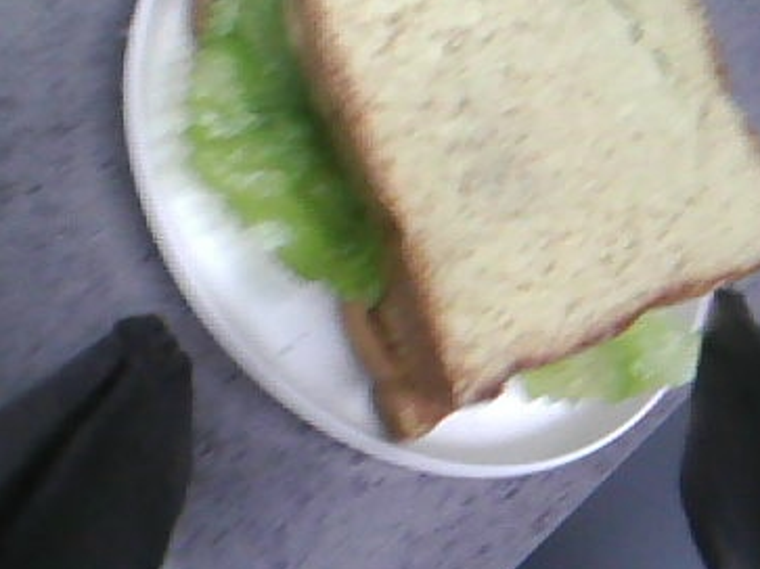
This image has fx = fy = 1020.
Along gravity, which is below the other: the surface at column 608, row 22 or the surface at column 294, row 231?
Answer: surface at column 294, row 231
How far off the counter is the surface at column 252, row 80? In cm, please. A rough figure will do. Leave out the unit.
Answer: 3
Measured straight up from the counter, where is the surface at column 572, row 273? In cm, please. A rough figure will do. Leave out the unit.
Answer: 6
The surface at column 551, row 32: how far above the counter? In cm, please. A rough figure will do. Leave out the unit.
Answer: 7
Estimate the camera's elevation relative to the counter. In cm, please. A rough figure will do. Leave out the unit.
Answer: 25
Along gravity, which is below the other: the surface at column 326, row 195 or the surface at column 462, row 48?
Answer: surface at column 326, row 195
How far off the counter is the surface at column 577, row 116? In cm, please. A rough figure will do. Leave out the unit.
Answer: 7
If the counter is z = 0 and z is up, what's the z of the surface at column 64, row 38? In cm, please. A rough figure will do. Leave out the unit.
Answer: 0
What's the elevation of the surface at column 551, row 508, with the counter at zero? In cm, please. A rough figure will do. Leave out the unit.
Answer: 0
